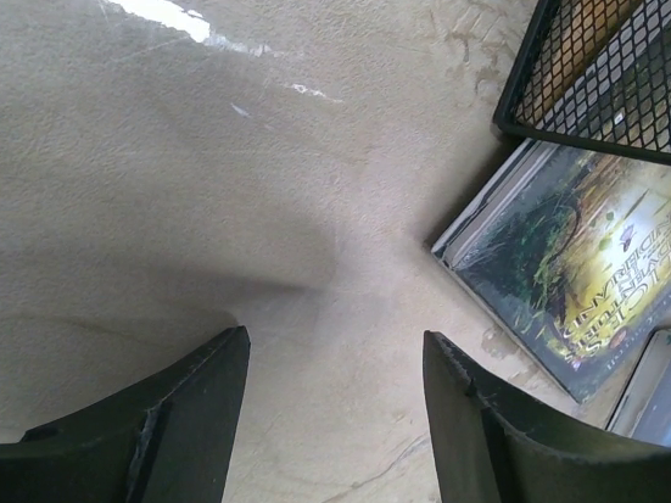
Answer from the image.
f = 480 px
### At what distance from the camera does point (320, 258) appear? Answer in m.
0.158 m.

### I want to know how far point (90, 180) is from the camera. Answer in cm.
11.3 cm.

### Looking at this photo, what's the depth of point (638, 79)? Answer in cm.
14.5 cm.

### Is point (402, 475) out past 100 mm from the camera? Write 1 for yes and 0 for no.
1

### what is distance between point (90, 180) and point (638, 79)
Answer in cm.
16.1 cm.

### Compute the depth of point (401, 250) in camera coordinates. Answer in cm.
17.7 cm.

